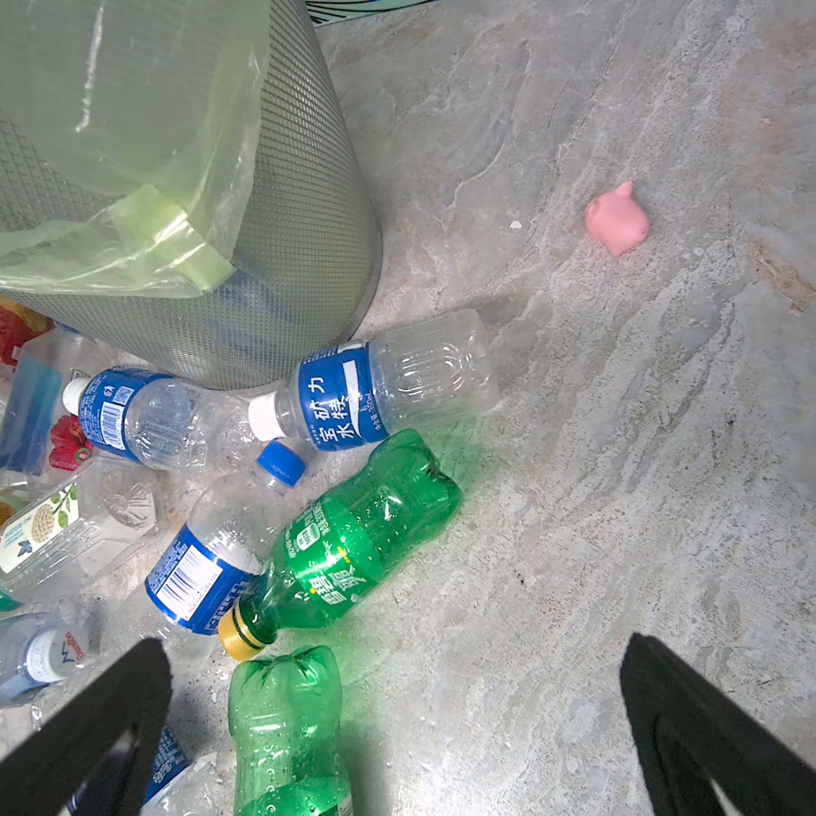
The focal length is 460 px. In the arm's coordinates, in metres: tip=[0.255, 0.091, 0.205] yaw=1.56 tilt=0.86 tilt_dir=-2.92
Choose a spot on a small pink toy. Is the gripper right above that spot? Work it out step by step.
Small pink toy: pixel (617, 222)
Where the gripper would land: (474, 612)
Error right in the image ≈ 0.111 m
Error up in the image ≈ 0.222 m
Image right, in the arm's axes = (cos(yaw), sin(yaw)) = (cos(1.56), sin(1.56)) = (0.011, 1.000)
Image up, in the arm's axes = (-sin(yaw), cos(yaw)) = (-1.000, 0.011)
Move = error right × image right + error up × image up = 0.111 × (0.011, 1.000) + 0.222 × (-1.000, 0.011) = (-0.221, 0.113) m
Goal = tip + move = (0.255, 0.091) + (-0.221, 0.113) = (0.034, 0.204) m
Distance to move = √((-0.221)² + 0.113²) = 0.248 m
Lined up (within 0.02 m)? 0.248 ≥ 0.02, so no
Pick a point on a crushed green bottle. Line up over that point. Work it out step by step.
Crushed green bottle: pixel (286, 692)
Where the gripper would land: (474, 612)
Error right in the image ≈ -0.099 m
Error up in the image ≈ -0.036 m
Image right, in the arm's axes = (cos(yaw), sin(yaw)) = (cos(1.56), sin(1.56)) = (0.011, 1.000)
Image up, in the arm's axes = (-sin(yaw), cos(yaw)) = (-1.000, 0.011)
Move = error right × image right + error up × image up = -0.099 × (0.011, 1.000) + (-0.036) × (-1.000, 0.011) = (0.035, -0.099) m
Goal = tip + move = (0.255, 0.091) + (0.035, -0.099) = (0.290, -0.008) m
Distance to move = √(0.035² + (-0.099)²) = 0.105 m
Lined up to begin with (within 0.02 m)? 0.105 ≥ 0.02, so no
